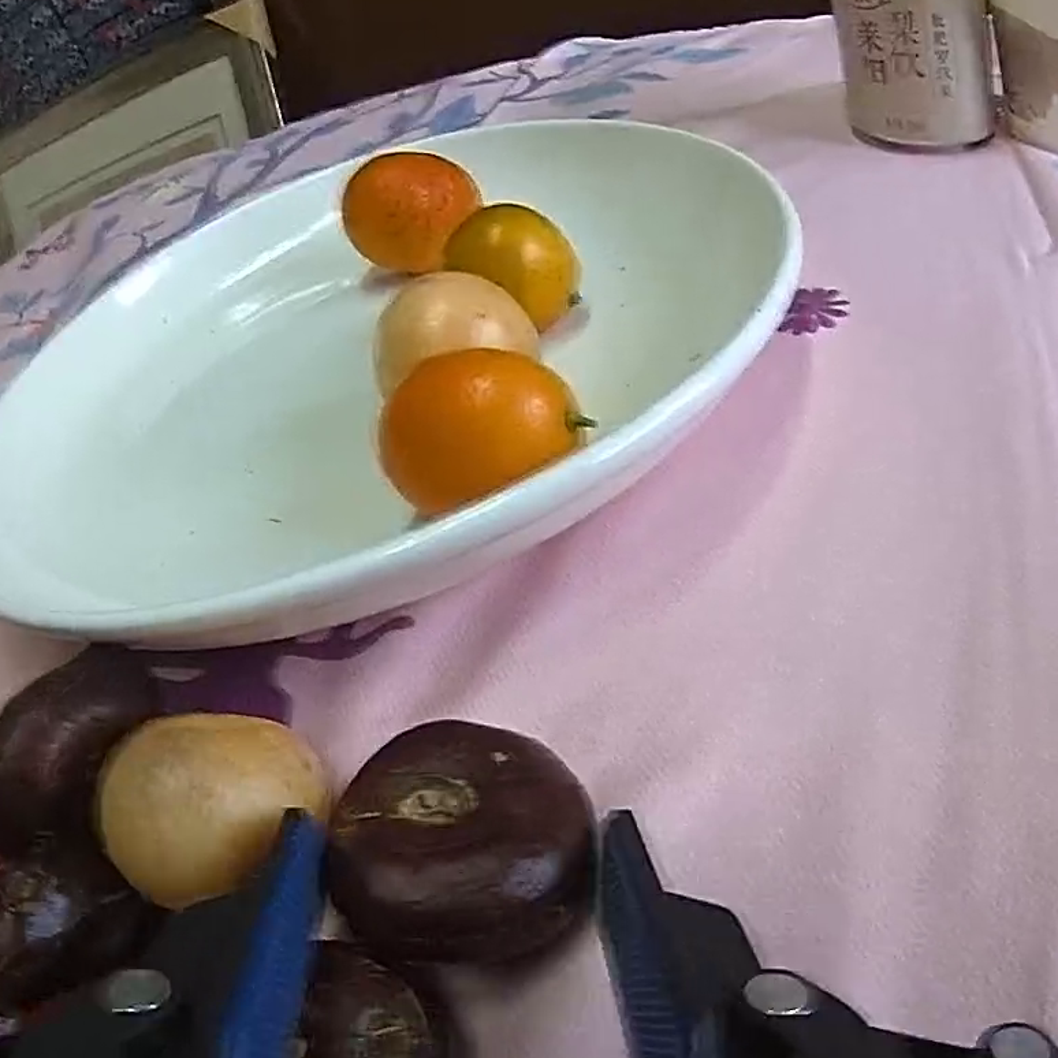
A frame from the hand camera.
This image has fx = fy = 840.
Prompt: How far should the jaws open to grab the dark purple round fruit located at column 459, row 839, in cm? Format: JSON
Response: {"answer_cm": 4}

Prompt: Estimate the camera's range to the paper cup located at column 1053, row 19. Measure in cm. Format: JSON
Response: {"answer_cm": 19}

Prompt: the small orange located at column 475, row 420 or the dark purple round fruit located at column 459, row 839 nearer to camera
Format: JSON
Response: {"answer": "dark purple round fruit"}

